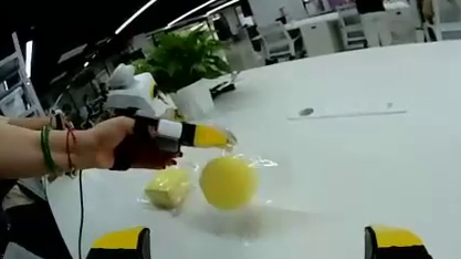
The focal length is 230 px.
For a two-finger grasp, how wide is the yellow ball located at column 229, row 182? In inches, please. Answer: 2.9 in
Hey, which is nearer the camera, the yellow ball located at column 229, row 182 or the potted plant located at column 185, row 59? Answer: The yellow ball
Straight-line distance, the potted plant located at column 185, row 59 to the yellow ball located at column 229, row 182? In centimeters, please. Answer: 59.4 cm
